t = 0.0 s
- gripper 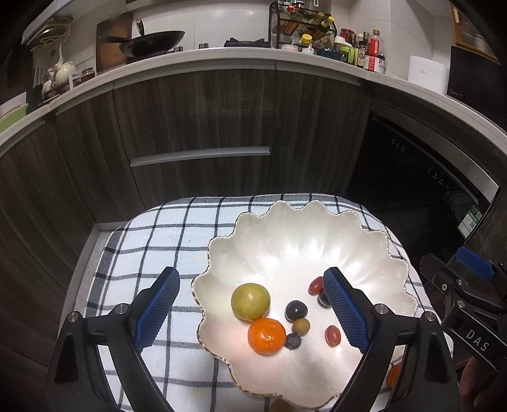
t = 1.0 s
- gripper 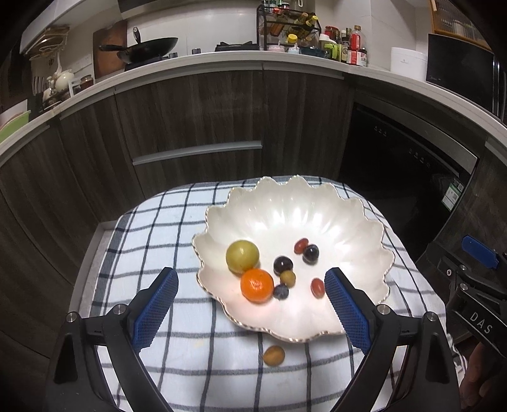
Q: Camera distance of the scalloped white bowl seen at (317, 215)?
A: ~344 mm
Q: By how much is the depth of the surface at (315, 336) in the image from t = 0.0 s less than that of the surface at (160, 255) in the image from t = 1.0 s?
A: 99 mm
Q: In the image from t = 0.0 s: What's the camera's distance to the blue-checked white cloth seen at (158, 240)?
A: ~315 mm
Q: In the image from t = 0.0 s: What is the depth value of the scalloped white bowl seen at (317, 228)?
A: ~300 mm
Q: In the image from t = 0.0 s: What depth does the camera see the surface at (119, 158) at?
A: ~646 mm
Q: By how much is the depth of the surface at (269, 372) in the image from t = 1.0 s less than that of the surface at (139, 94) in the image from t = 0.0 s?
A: 324 mm
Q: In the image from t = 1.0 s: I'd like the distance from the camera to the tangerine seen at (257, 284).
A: ~229 mm
